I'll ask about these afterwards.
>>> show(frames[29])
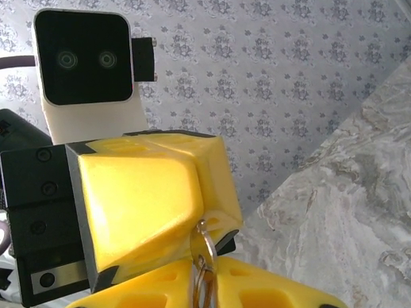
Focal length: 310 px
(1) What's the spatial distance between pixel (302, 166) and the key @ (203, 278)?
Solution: 630 millimetres
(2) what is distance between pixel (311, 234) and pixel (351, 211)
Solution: 75 millimetres
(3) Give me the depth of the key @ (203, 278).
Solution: 83 millimetres
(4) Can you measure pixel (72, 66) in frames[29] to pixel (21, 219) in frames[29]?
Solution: 71 millimetres
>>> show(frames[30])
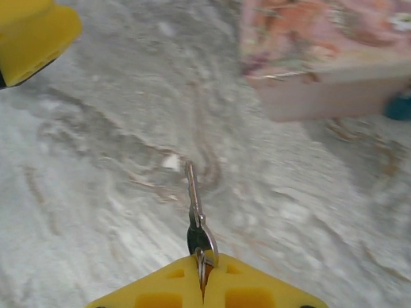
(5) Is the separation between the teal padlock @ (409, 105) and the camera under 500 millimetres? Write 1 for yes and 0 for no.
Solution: 1
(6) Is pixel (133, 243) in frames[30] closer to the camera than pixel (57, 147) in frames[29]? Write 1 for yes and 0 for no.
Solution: 0
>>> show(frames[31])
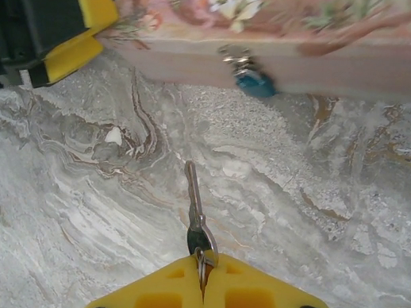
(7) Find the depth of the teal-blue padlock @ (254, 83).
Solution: 231 millimetres
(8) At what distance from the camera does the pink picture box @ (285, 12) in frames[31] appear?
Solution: 181 millimetres
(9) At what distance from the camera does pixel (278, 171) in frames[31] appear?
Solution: 251 millimetres
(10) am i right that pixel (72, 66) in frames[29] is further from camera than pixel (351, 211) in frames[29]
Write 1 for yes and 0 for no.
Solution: 0
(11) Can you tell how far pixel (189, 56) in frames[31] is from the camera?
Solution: 228 millimetres
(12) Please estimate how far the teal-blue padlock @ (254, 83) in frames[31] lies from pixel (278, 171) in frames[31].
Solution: 73 millimetres
